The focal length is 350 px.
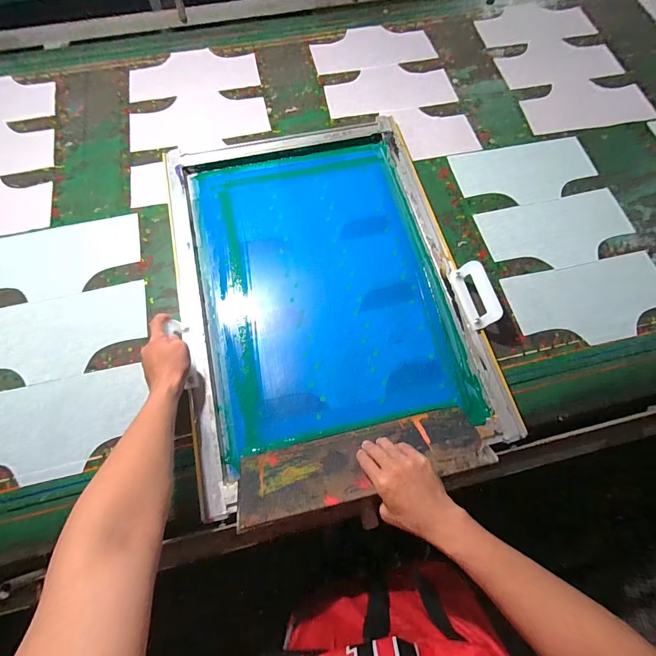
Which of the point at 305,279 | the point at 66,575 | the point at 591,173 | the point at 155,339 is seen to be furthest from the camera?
the point at 591,173

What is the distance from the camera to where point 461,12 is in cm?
102.2

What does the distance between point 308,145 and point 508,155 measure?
1.557ft

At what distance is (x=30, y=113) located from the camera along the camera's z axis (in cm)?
87.3

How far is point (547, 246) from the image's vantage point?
0.73 m

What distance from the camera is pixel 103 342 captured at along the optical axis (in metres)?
0.65

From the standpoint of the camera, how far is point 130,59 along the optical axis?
3.115ft

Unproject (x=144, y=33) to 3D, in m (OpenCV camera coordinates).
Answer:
(-0.545, -0.874, 1.027)

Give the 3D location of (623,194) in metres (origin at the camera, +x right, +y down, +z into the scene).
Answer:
(0.687, -0.311, 0.805)

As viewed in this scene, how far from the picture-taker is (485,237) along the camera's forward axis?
73.7cm

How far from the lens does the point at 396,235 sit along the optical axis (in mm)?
735

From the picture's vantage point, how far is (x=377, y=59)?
3.102 feet

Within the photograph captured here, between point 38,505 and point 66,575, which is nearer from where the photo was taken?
point 66,575

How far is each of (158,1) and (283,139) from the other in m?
1.06

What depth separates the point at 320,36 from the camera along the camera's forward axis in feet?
3.23

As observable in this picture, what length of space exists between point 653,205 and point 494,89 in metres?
0.48

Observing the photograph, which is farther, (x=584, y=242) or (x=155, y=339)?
(x=584, y=242)

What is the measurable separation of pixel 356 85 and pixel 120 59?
0.66 meters

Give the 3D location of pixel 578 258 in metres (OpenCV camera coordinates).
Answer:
(0.518, -0.144, 0.716)

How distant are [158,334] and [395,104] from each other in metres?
0.80

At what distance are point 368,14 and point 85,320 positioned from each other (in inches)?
44.85

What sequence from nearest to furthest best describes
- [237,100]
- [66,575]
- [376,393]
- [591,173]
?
[66,575], [376,393], [591,173], [237,100]
